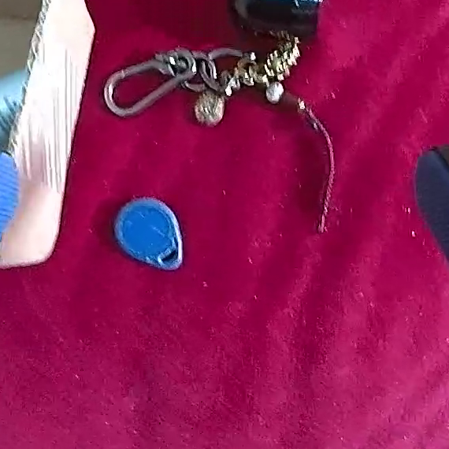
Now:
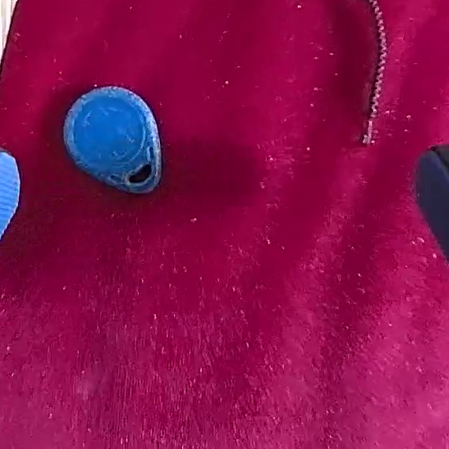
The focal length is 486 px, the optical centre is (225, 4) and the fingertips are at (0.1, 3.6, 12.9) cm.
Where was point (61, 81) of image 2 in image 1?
[109, 195]
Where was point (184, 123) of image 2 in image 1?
[197, 222]
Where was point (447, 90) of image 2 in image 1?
[379, 192]
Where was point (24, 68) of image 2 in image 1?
[81, 186]
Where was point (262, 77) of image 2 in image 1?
[250, 189]
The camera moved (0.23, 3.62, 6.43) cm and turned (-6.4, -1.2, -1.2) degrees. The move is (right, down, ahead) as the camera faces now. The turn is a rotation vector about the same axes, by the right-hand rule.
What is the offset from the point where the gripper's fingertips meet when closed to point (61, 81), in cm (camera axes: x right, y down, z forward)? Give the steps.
Same point in image 1: (109, 195)
Lens distortion: significant, but it mostly cancels in the depth
Without the rotation = (109, 195) rotated by (6.4, 1.2, 1.2) degrees = (120, 132)
Shift in x = 120 - 61 = 59 px
Pixels from centre = 120 - 225 = -105 px
Depth = (focal length · move right - pixels from centre · move ahead) / shift = (486 · 0.23 - (-105) · 6.43) / 59 = (111.78 - (-675.15)) / 59 = 786.93 / 59 = 13.3 cm
Right of the camera ≈ -4.7 cm
Down from the camera ≈ 2.2 cm
From the fingertips = (right, down, depth) - fingertips = (-4.7, 2.2, 13.3) - (0.1, 3.6, 12.9) = (-4.8, -1.4, 0.4) cm
Between the fingers? maybe
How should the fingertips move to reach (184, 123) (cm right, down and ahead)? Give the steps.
Same point in image 1: (197, 222)
Lens distortion: too large to triangulate
Depth by eye ≈ 13.7 cm
Right of the camera = (x - centre x) · depth / focal length = (184 - 225) · 13.7 / 486 = -1.2 cm
Down from the camera = (y - centre y) · depth / focal length = (123 - 4) · 13.7 / 486 = 3.4 cm
From the fingertips = (right, down, depth) - fingertips = (-1.2, 3.4, 13.7) - (0.1, 3.6, 12.9) = (-1.3, -0.2, 0.8) cm
Between the fingers? maybe
